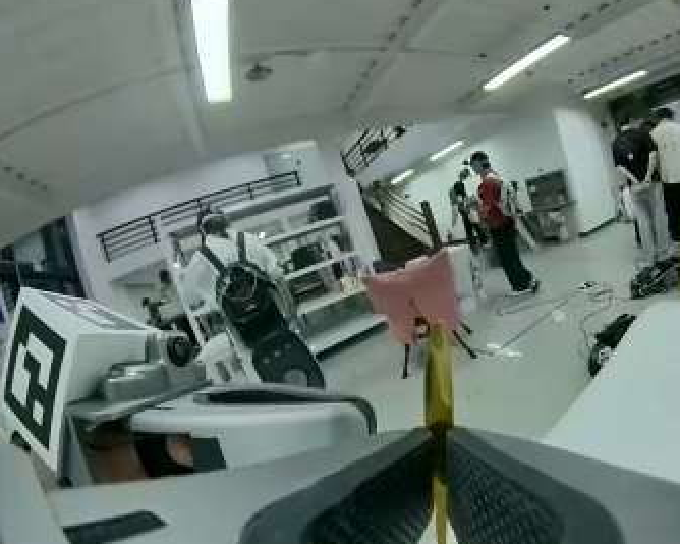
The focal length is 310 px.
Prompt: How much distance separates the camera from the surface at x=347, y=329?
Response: 3.959 meters

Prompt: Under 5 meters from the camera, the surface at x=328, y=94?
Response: yes

